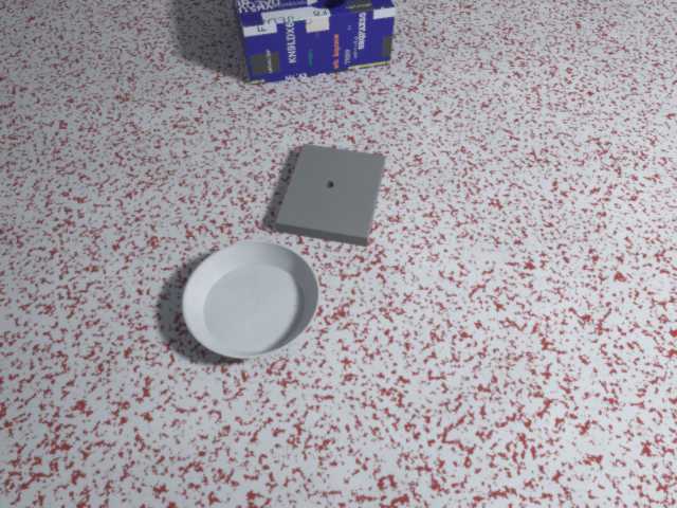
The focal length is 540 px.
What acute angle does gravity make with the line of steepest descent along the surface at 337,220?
90 deg

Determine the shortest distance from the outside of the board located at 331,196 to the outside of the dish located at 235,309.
2 centimetres

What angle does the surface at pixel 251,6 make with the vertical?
90 deg

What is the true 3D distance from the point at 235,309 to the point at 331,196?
10 centimetres

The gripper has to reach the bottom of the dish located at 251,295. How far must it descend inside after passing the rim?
1 centimetre

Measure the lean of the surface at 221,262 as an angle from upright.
36 deg

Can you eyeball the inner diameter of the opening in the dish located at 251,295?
7 centimetres

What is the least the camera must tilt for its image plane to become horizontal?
36 deg

